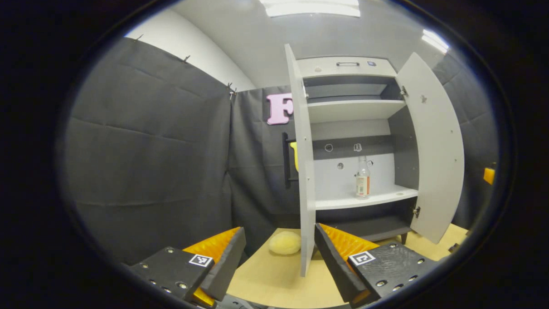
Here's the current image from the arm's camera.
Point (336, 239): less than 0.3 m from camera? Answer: yes
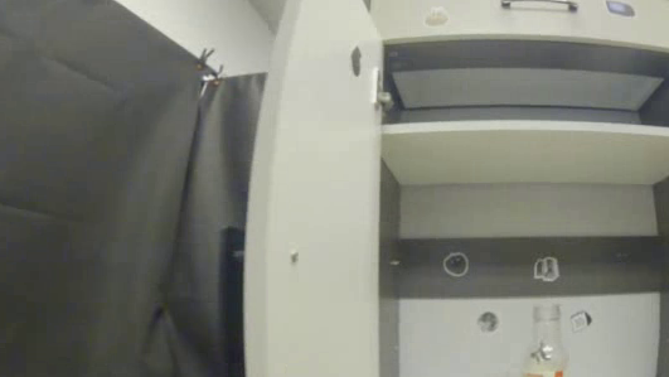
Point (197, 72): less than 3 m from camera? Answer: yes
